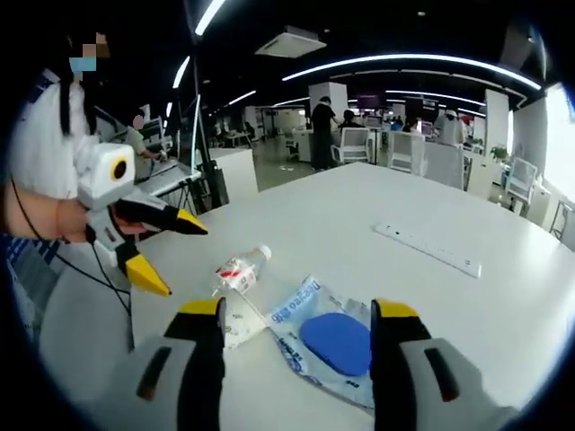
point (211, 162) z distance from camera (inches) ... 26.0
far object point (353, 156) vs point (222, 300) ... point (353, 156)
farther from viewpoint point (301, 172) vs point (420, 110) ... point (301, 172)
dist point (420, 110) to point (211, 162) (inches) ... 124.6
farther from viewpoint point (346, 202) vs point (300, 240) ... point (346, 202)
